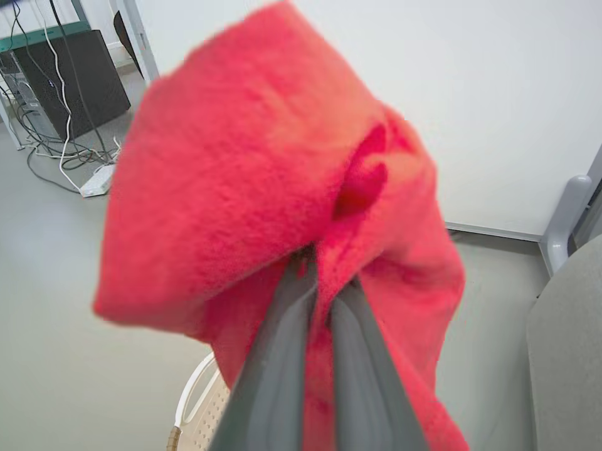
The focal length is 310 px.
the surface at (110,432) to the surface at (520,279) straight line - 88 cm
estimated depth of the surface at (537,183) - 59 cm
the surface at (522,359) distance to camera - 54 cm
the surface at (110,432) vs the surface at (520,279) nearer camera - The surface at (110,432)
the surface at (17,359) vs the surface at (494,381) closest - The surface at (494,381)
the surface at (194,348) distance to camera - 64 cm
